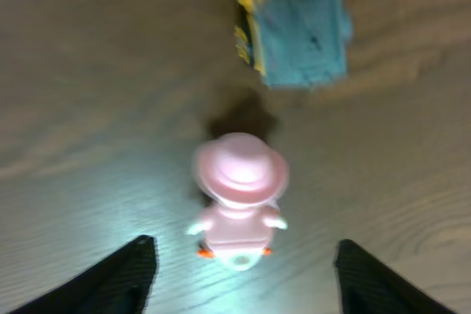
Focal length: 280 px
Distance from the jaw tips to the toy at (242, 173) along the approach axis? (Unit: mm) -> Looks like 94 mm.
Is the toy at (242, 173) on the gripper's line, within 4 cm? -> yes
